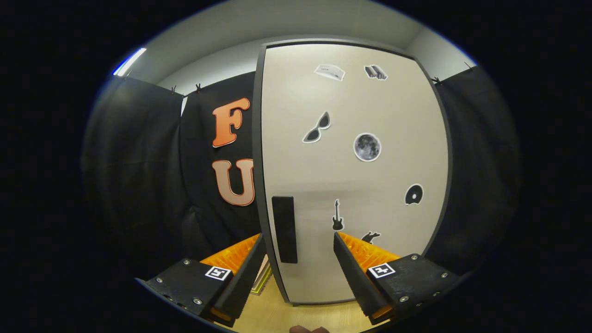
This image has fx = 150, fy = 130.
**How far off is the spot at pixel (x=179, y=146) from whoever took this picture?**
Around 76.5 centimeters.

**How far off is the spot at pixel (x=192, y=219) from whoever took this picture?**
Around 75.8 centimeters.

**How far off is the spot at pixel (x=191, y=151) from whoever took this picture?**
Around 77.9 centimeters.

**How far off is the spot at pixel (x=224, y=100) from whoever took this picture?**
Around 74.8 centimeters.

**How far off is the spot at pixel (x=210, y=149) from whoever took this picture?**
Around 78.3 centimeters.

**How far off is the spot at pixel (x=225, y=199) from whoever took this picture?**
Around 79.9 centimeters.

**How far off is the spot at pixel (x=247, y=214) from whoever took this picture?**
Estimated at 79.3 centimeters.

**Give an estimate of the distance between the spot at pixel (x=179, y=146) and the spot at pixel (x=192, y=219).**
The distance is about 56.5 centimeters.

